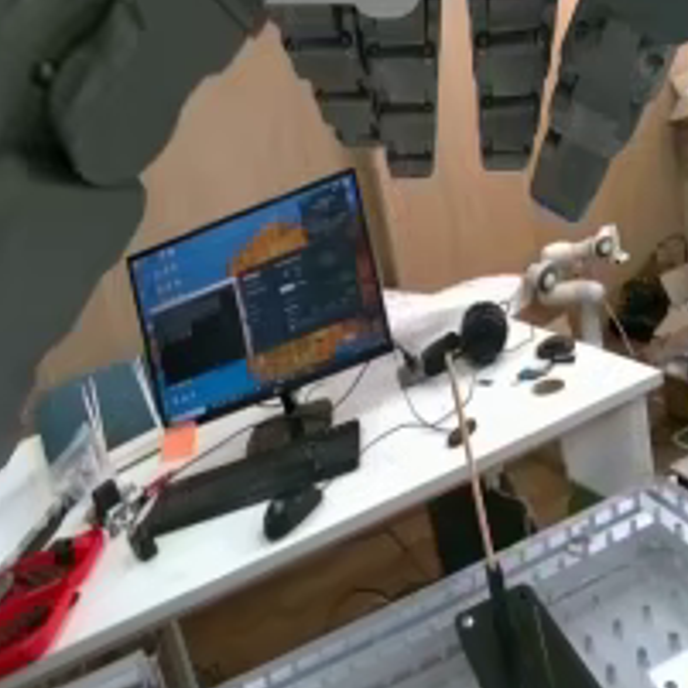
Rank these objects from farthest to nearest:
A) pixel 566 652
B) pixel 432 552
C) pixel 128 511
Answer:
pixel 432 552 > pixel 128 511 > pixel 566 652

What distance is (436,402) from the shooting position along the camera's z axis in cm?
98.0

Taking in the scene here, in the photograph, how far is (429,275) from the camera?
264.2cm

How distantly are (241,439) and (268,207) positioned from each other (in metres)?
0.434

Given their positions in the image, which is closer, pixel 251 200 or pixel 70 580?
pixel 70 580

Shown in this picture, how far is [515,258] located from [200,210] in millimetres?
1828

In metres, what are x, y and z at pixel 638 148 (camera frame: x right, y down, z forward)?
(1.870, -0.935, 2.871)

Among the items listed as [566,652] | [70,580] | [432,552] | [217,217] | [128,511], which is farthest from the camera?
[217,217]

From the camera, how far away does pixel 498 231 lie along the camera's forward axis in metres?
2.681

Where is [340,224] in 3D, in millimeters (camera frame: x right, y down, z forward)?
(-7, -203, 1052)

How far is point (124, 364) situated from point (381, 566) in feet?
5.025

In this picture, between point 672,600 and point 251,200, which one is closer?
point 672,600

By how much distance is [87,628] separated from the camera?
2.348 ft

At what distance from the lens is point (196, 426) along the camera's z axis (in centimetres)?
109.0

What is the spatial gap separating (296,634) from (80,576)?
1.070 meters

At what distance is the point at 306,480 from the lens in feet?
2.831

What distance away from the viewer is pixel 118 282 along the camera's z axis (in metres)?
2.648

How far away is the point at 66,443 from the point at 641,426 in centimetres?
259.0

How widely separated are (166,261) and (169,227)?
1.713 metres

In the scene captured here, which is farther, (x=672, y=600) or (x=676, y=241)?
(x=676, y=241)

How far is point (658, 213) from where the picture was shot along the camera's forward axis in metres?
2.943

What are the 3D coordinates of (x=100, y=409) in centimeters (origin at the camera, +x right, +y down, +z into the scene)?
(-125.5, 25.2, 246.5)

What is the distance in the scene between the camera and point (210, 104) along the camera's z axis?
2604 millimetres
